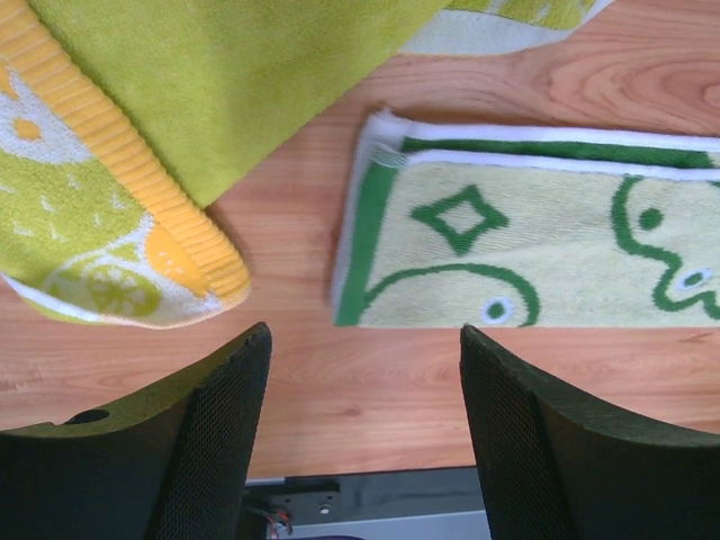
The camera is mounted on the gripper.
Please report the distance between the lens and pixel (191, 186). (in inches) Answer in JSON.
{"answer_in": 7.0}
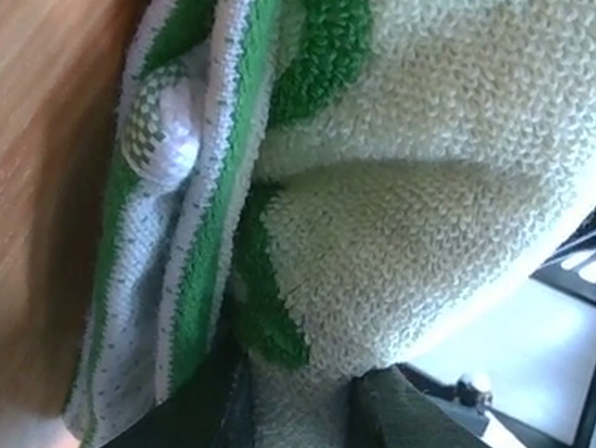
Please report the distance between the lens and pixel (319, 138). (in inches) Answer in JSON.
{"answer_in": 4.0}
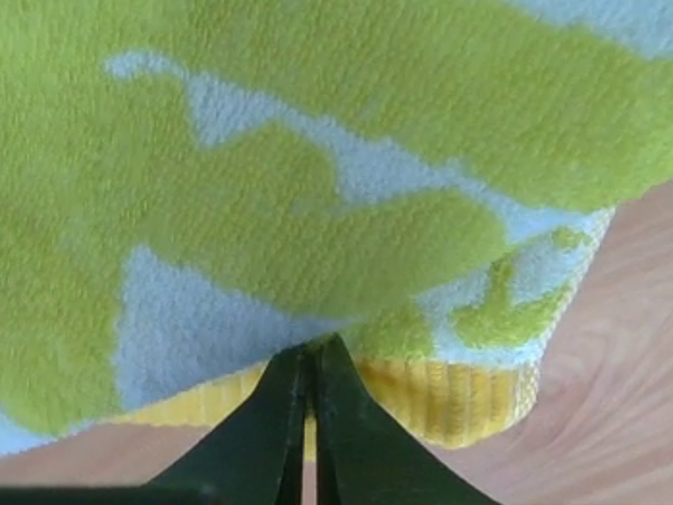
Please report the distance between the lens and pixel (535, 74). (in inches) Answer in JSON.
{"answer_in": 4.0}
